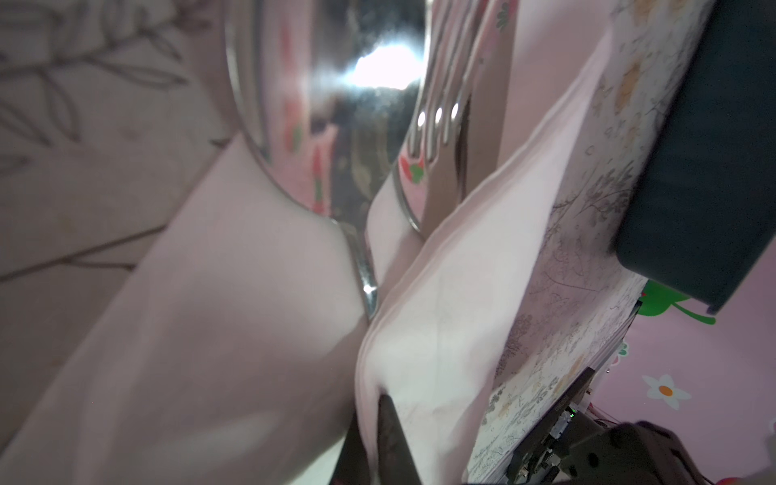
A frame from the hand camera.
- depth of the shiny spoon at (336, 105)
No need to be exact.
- 2in.
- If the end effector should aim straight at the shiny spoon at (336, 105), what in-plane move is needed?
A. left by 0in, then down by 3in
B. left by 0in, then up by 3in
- B
